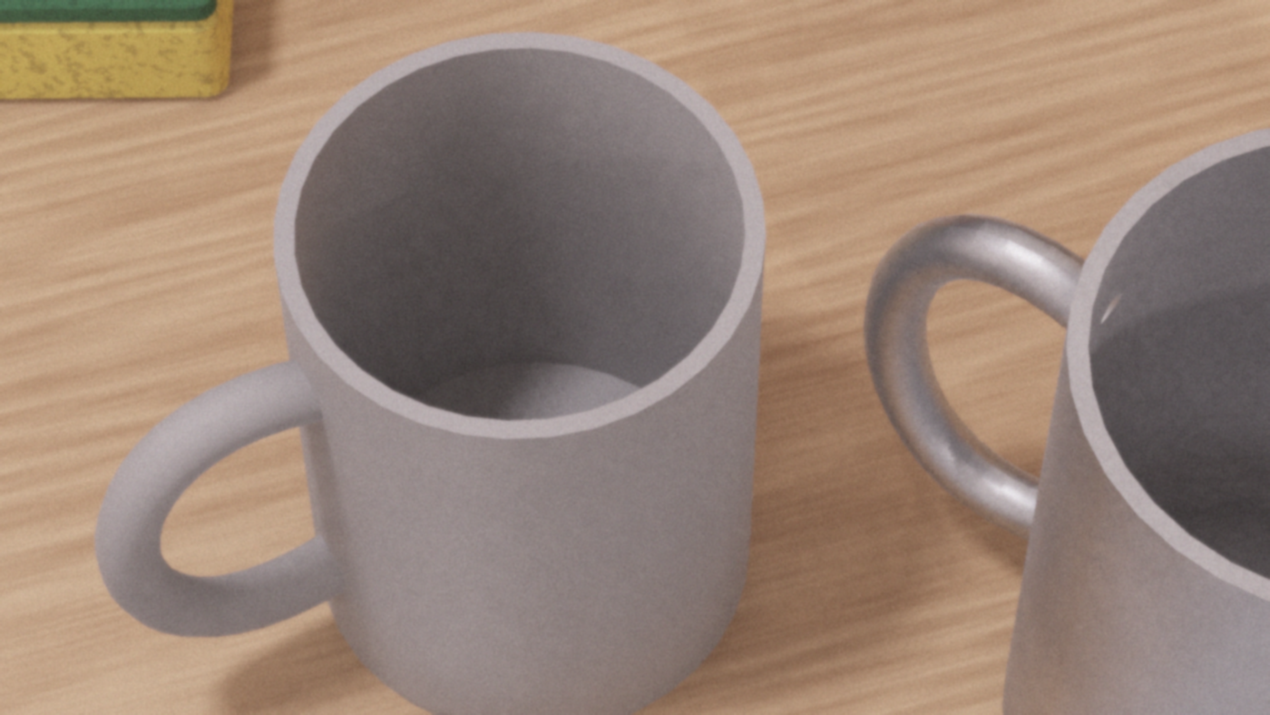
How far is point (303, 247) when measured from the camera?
1.852 ft

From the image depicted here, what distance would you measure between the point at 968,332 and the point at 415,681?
11.9cm

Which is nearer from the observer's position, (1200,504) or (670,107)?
(670,107)

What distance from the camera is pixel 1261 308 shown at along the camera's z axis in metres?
0.579

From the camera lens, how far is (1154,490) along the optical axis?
62.0 cm

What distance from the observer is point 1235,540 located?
0.627 m

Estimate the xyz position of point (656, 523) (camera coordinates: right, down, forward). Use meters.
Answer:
(0.003, 0.025, 0.566)

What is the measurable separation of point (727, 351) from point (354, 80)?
0.161 meters

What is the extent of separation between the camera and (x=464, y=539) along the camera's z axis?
0.560 m

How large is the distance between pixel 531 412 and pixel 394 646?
5.8cm

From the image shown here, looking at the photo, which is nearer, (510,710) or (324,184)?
(324,184)

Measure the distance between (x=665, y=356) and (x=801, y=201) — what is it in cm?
5.5

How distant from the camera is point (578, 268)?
620 millimetres

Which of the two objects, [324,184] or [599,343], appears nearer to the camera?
[324,184]

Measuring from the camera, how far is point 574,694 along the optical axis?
0.602m

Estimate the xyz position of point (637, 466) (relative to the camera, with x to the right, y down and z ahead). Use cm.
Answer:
(0.0, 1.6, 54.9)

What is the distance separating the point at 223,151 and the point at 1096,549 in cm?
21.3

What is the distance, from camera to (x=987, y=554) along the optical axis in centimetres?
63.0

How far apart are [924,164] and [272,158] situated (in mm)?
117

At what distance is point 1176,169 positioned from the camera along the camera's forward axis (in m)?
0.539

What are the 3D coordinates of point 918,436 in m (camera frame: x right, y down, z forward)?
(0.045, 0.013, 0.600)
